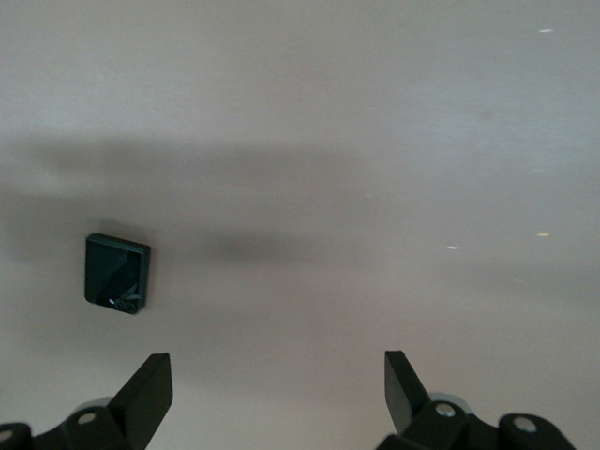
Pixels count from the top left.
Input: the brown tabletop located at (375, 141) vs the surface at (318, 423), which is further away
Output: The surface at (318, 423).
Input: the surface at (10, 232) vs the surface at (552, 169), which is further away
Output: The surface at (10, 232).
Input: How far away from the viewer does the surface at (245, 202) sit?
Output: 38.3 cm.
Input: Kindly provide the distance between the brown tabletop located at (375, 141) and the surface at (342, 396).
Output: 28.8 cm.
